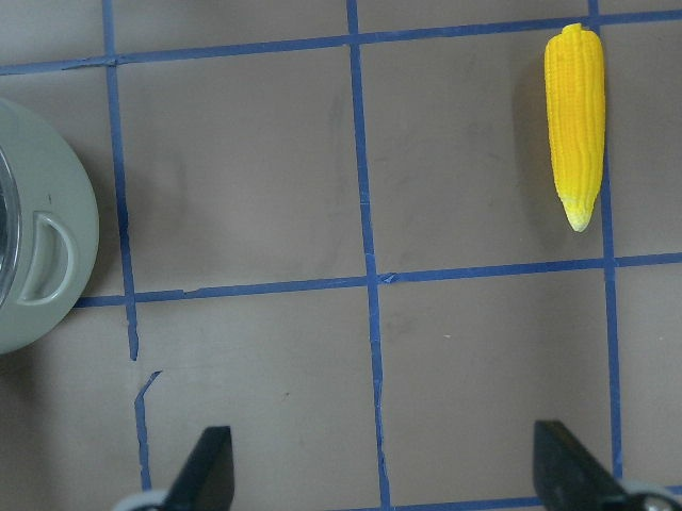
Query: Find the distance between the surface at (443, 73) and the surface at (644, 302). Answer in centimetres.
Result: approximately 30.5 cm
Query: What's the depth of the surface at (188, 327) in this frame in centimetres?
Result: approximately 50.2 cm
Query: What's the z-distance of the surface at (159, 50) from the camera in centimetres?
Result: approximately 48.6 cm
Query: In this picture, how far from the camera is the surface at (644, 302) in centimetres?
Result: approximately 49.6 cm
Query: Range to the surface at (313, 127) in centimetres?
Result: approximately 48.9 cm
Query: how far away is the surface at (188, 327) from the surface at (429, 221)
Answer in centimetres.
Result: approximately 26.6 cm
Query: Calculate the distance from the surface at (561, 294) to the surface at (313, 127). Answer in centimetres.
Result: approximately 29.8 cm
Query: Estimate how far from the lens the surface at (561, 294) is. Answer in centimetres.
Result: approximately 49.7 cm
